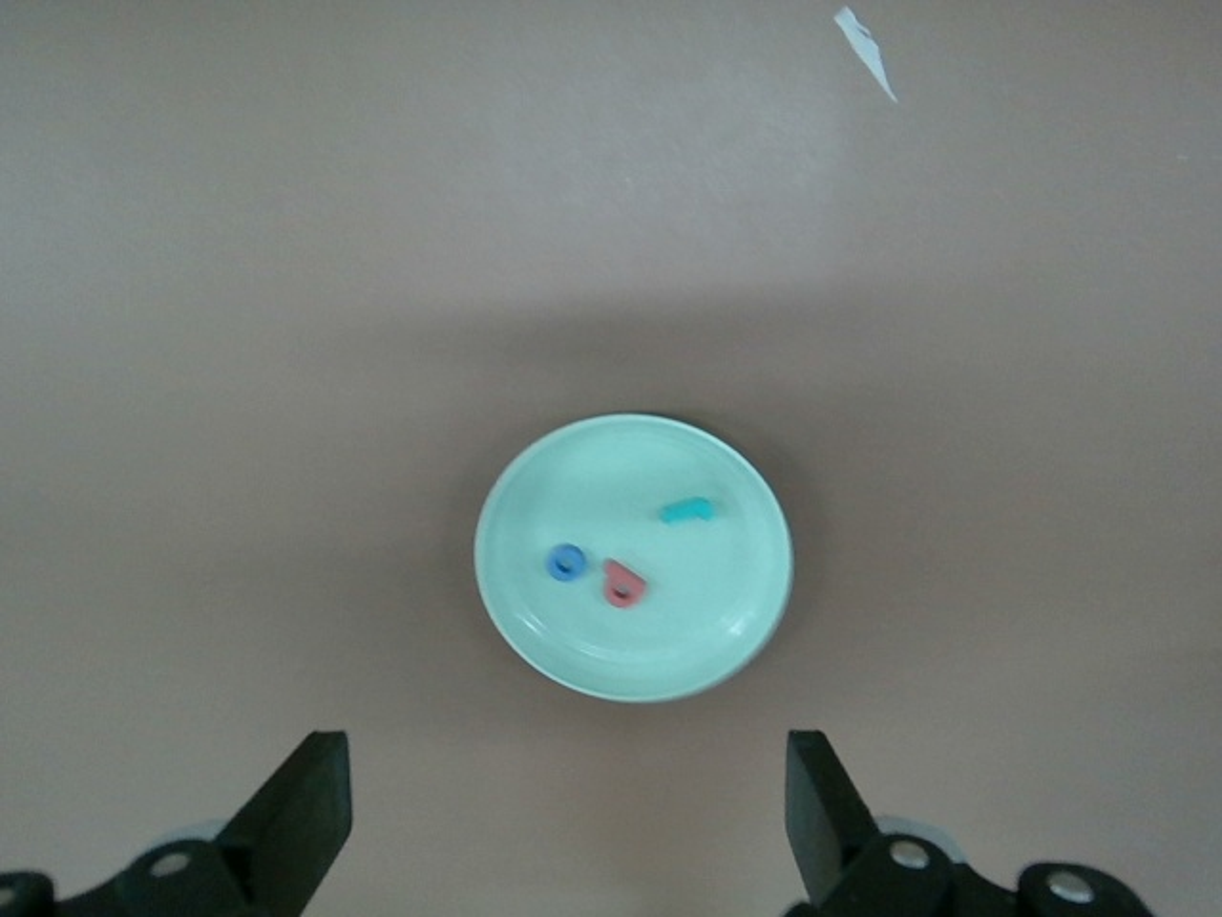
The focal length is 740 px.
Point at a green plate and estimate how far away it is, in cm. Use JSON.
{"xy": [642, 491], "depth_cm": 47.4}
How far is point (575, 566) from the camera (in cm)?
48.8
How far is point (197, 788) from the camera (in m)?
0.577
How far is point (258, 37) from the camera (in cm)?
40.6
